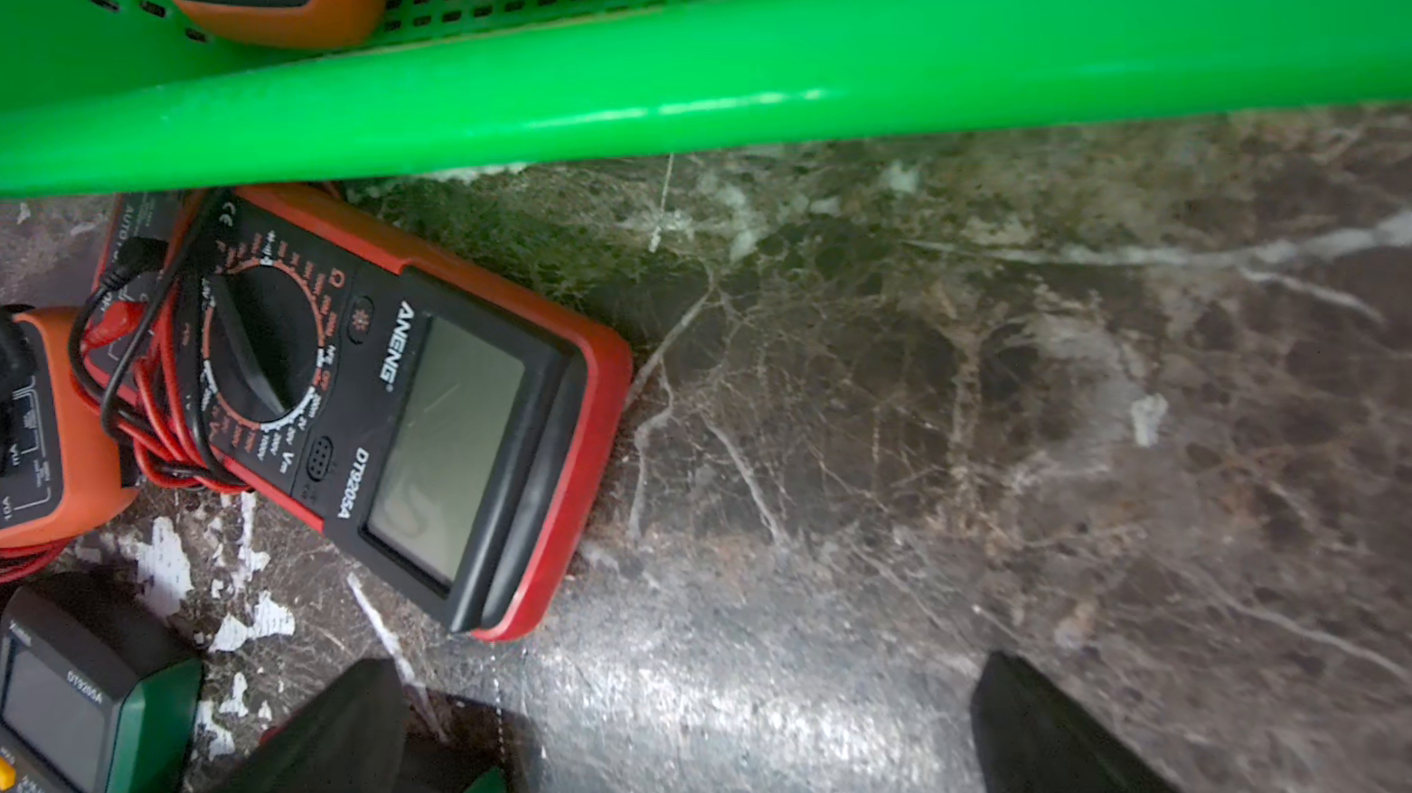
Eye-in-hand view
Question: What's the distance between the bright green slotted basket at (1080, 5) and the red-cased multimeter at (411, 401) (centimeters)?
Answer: roughly 16.3 cm

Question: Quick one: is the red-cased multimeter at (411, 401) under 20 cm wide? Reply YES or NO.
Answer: YES.

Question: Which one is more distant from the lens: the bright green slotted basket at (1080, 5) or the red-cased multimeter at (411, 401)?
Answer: The red-cased multimeter is further away.

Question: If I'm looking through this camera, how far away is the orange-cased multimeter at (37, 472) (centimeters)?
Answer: I'd say 21.2 cm.

